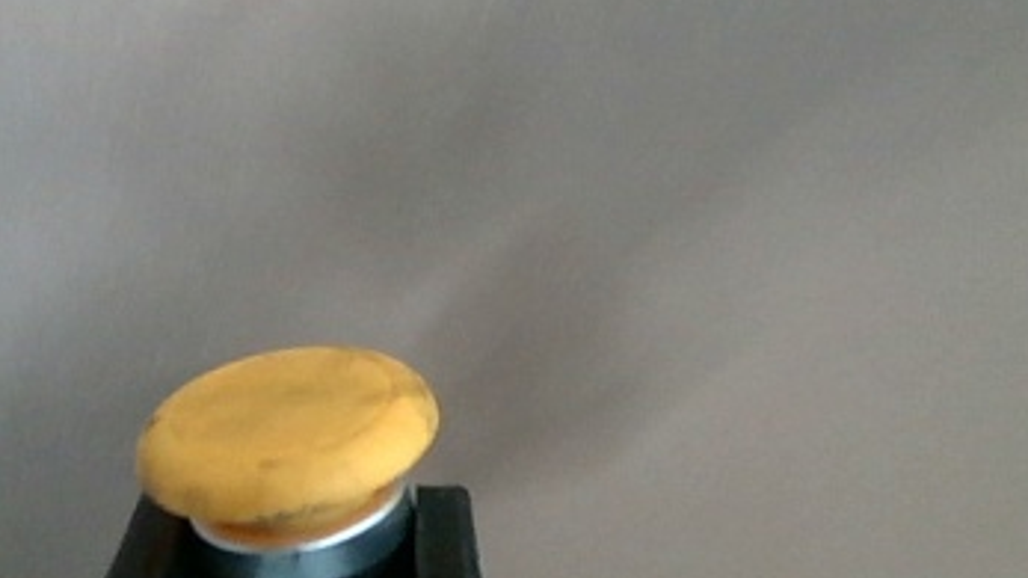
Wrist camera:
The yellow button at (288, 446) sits 0.138m from the camera.
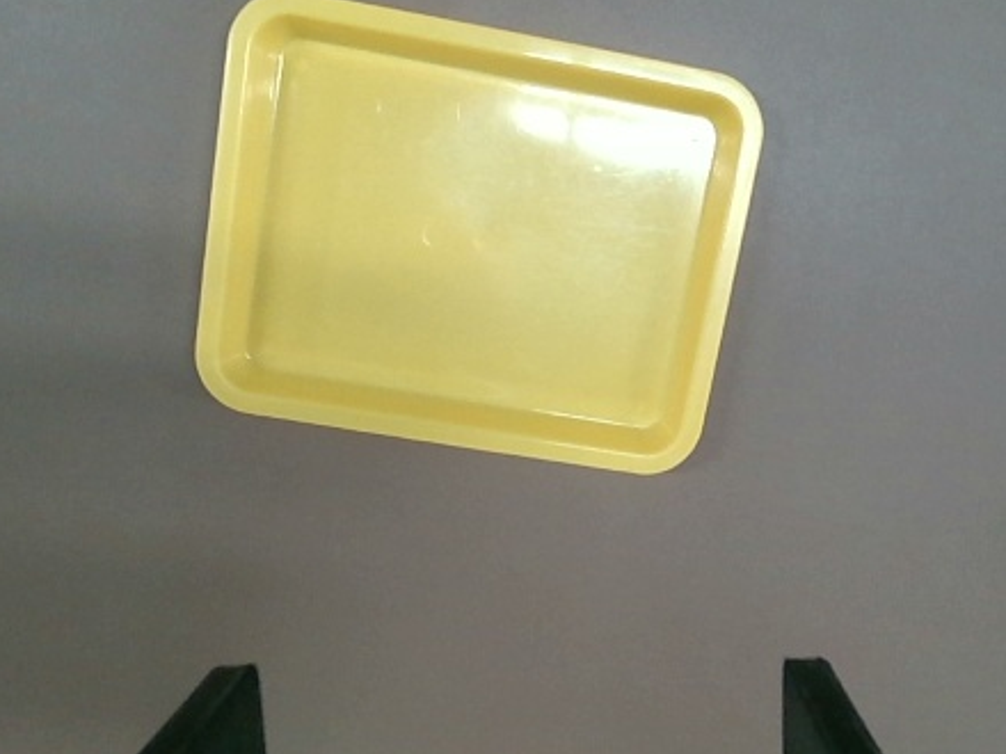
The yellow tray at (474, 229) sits 0.586m from the camera.
